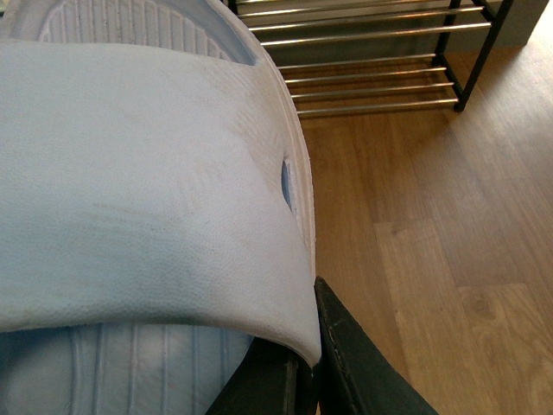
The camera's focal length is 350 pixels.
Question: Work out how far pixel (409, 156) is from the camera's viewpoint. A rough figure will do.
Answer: 65 centimeters

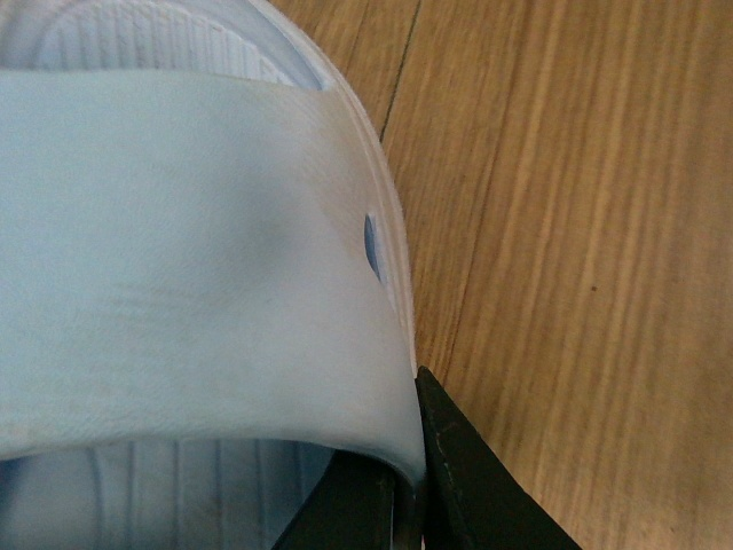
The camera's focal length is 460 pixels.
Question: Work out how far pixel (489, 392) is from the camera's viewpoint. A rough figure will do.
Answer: 13 centimeters

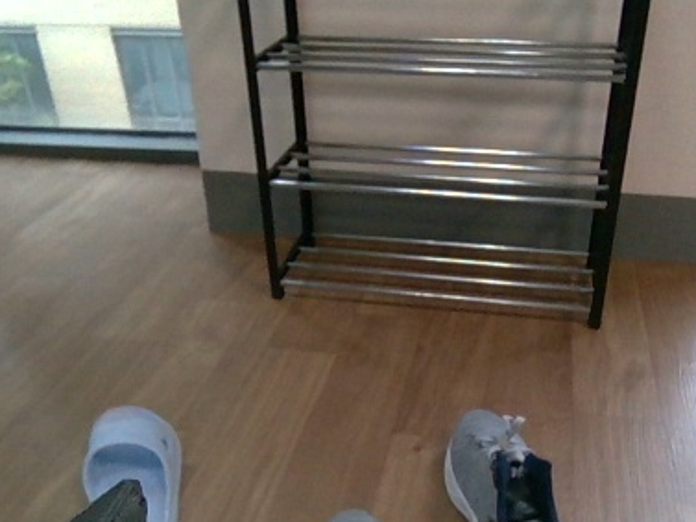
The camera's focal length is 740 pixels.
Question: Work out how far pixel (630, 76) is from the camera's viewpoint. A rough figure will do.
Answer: 98 centimeters

